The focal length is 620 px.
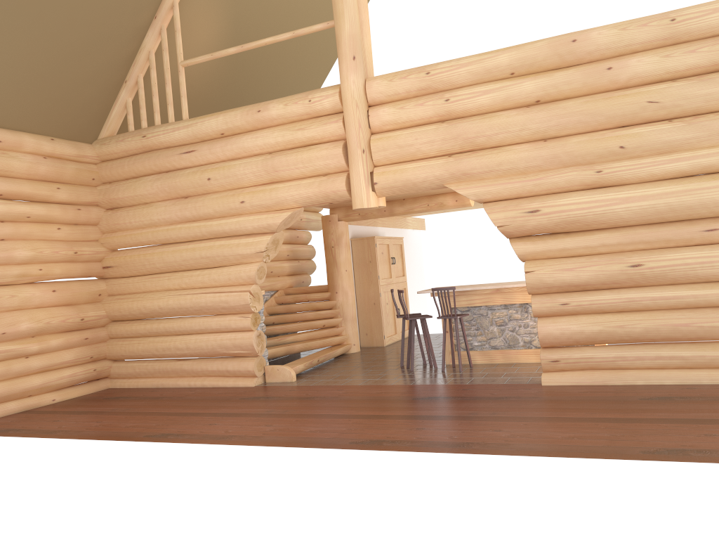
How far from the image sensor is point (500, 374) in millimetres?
9115

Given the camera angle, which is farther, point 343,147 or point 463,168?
point 343,147

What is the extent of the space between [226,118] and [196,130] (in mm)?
633

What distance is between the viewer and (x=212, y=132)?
10237 mm

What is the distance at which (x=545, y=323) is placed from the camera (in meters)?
8.13

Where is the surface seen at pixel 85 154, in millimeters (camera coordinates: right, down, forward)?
(-4839, -2039, 10990)

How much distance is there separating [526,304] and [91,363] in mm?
7517

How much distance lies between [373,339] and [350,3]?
280 inches

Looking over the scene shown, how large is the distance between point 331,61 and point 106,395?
9785mm

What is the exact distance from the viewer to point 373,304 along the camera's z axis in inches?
536

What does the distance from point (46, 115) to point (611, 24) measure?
28.2ft

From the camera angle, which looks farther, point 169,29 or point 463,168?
point 169,29

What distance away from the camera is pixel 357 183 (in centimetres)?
903

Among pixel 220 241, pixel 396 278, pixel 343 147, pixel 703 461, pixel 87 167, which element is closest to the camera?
pixel 703 461

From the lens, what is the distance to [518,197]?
837 cm

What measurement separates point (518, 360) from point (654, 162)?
149 inches

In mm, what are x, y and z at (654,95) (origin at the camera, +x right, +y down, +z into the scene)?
(3557, -2098, 7519)

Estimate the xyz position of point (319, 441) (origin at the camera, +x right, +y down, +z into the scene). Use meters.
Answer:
(-0.41, 1.75, 6.37)

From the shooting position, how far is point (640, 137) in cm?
759

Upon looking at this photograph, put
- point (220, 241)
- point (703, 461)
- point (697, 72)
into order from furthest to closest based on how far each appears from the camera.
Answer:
point (220, 241)
point (697, 72)
point (703, 461)

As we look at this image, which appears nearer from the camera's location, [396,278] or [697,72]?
[697,72]

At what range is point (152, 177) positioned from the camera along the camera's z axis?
10.7m

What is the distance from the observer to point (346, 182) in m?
9.24
